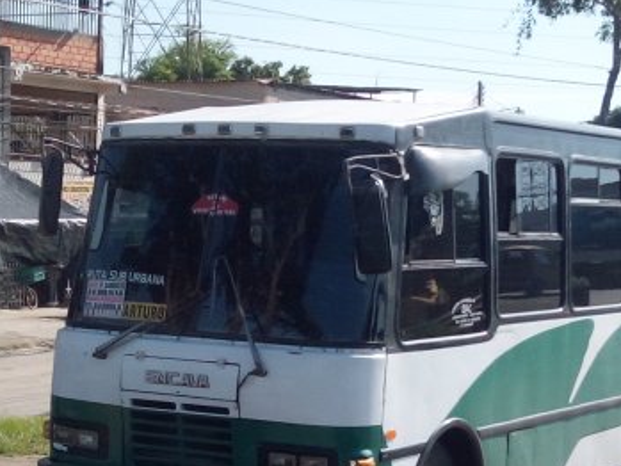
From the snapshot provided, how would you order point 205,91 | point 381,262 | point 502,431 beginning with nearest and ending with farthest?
point 381,262 < point 502,431 < point 205,91

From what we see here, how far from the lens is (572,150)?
9414mm

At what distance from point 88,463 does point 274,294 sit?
148 centimetres

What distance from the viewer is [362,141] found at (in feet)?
24.6

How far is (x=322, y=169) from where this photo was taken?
24.8ft

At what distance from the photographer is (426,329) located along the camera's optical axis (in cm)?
769

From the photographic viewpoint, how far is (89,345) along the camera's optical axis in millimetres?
7913

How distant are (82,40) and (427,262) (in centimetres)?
2740

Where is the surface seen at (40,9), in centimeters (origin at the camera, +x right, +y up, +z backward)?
(-632, 523, -3296)

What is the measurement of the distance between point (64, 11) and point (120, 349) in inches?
1046

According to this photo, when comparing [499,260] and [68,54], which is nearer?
[499,260]

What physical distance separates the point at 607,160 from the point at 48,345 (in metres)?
14.7

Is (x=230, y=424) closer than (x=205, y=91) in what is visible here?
Yes

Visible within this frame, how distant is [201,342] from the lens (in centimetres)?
757

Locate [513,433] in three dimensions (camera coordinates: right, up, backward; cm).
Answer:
(126, -124, -852)

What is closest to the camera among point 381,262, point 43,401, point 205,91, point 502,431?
point 381,262

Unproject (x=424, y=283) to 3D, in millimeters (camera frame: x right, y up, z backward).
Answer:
(636, -283, -7719)

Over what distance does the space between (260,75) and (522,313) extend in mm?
55468

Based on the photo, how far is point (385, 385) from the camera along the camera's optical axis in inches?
286

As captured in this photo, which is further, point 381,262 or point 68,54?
point 68,54

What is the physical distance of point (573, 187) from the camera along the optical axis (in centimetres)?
943

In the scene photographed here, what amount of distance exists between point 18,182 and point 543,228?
13.4 feet

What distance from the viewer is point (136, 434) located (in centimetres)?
774
